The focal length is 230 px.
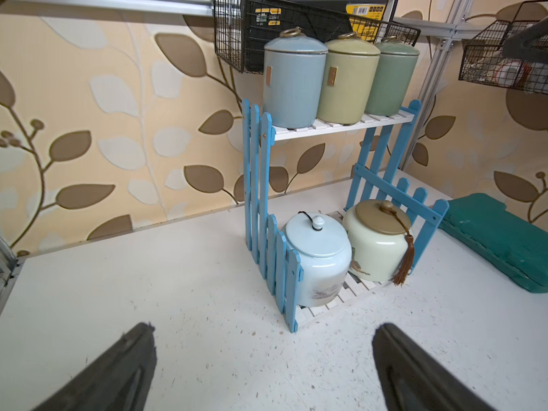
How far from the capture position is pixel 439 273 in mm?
498

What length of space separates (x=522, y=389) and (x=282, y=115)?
49.8 cm

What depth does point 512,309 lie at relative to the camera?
1.451 ft

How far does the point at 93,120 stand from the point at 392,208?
57.5cm

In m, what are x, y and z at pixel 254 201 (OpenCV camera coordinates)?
(-0.033, -0.007, 0.396)

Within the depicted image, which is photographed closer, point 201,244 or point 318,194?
point 201,244

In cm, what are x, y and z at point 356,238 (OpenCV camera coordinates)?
(14.9, 5.6, 42.3)

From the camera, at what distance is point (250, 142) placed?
1.230ft

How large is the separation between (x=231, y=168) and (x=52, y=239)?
1.390 feet

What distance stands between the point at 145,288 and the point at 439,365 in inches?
18.17

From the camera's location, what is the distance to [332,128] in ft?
1.11

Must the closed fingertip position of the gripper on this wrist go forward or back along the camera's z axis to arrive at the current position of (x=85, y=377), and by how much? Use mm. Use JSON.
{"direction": "back", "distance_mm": 31}

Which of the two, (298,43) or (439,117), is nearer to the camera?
(298,43)

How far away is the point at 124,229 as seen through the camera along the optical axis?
54.8 centimetres

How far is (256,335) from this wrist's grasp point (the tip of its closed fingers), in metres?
0.31

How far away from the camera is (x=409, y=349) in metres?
0.08

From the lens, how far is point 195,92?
1.559 ft

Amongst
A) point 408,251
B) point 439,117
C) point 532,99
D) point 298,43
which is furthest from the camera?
point 439,117

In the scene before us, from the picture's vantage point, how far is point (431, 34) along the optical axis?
0.66m

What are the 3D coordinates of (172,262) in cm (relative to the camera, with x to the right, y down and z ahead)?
(-21.2, 11.0, 46.9)

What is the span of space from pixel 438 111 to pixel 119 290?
103.1cm

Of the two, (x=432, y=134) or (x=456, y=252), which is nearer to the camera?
(x=456, y=252)

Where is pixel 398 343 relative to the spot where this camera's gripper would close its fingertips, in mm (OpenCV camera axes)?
(47, -4, -13)

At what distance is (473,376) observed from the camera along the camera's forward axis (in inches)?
13.68

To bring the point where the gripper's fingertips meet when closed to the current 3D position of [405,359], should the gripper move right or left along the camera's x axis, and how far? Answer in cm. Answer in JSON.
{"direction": "right", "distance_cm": 4.7}

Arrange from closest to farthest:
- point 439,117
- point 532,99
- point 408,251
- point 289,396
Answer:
1. point 289,396
2. point 408,251
3. point 532,99
4. point 439,117

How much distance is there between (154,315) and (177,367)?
95 mm
